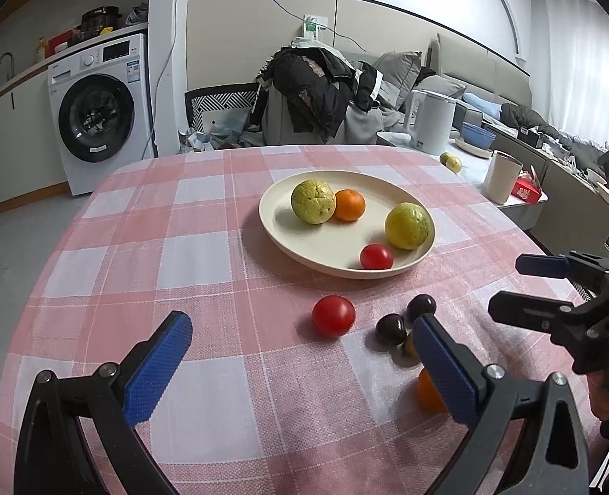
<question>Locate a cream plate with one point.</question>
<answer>(x=279, y=224)</answer>
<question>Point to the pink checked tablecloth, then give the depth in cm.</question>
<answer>(x=204, y=241), 26.0 cm</answer>
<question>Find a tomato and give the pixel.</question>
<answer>(x=376, y=256)</answer>
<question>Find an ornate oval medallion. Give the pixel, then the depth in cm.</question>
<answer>can't see any ornate oval medallion</answer>
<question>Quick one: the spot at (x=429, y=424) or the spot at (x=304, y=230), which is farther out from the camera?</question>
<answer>spot at (x=304, y=230)</answer>
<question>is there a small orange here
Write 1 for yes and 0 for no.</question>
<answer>1</answer>
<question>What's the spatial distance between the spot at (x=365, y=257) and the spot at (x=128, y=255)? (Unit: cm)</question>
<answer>23.6</answer>
